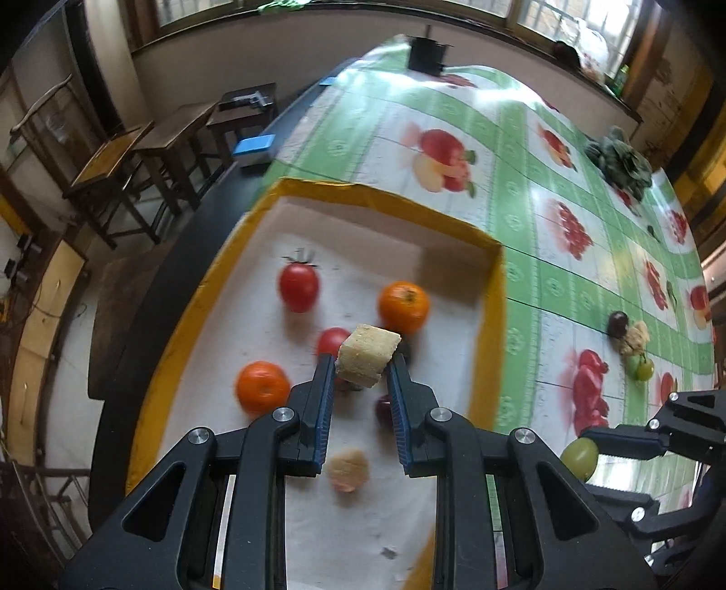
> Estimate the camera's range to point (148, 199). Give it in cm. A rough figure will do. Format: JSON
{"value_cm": 125}
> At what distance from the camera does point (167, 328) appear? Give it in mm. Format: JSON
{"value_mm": 187}
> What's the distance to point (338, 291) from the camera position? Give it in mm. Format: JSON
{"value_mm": 204}
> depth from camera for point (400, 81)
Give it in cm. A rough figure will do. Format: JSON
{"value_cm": 28}
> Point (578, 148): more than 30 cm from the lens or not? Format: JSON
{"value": true}
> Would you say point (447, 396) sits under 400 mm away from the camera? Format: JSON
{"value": true}
